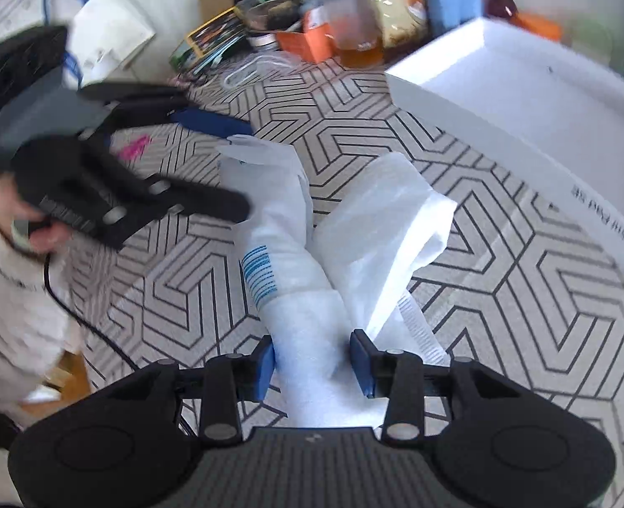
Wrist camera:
Query: How big is the depth gap between pixel (300, 119) and pixel (184, 193)?
Result: 18.2 centimeters
Query: The white crinkled plastic shopping bag at (294, 271) and pixel (356, 131): which of them is farther from the lens?
Result: Pixel (356, 131)
Query: Which has more distance from the camera: pixel (418, 291) or pixel (133, 398)?
Result: Pixel (418, 291)
Query: How far into the scene is pixel (432, 117), counting from the camera?
Result: 25.6 centimeters
Query: Tell me the distance between the camera and pixel (108, 163).
Result: 13.2 centimeters
